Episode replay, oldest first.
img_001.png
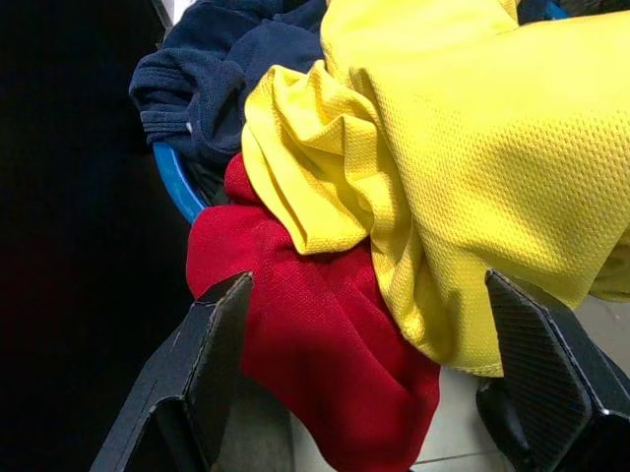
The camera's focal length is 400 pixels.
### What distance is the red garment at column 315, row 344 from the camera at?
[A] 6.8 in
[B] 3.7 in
[A]

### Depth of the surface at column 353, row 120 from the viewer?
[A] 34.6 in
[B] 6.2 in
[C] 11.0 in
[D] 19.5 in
[B]

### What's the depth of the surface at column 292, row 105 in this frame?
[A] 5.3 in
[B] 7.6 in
[B]

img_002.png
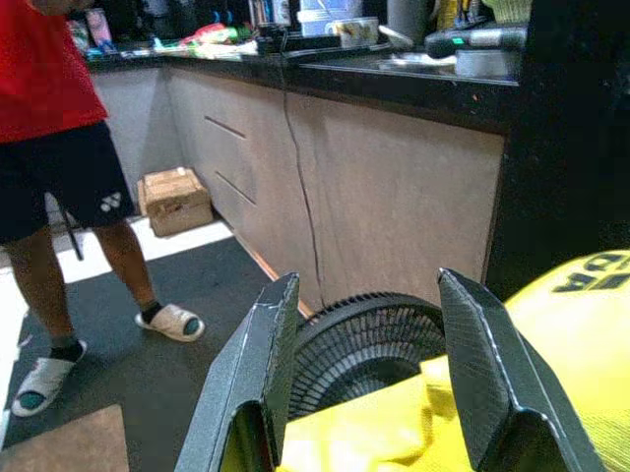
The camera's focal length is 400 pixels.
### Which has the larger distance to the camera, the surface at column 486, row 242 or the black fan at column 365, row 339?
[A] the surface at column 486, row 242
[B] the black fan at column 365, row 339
[A]

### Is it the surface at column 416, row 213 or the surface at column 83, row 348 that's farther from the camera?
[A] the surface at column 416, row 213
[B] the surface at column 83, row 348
[B]

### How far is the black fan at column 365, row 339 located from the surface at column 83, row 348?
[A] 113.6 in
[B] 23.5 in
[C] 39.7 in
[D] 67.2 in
[C]

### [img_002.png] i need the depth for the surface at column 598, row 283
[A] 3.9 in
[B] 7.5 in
[B]

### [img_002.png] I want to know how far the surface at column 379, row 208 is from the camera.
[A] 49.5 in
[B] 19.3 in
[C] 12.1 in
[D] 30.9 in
[D]

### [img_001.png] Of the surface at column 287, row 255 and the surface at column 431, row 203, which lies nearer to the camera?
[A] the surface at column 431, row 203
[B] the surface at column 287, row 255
[A]

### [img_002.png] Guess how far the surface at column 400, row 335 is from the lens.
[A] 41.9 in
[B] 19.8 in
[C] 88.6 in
[B]

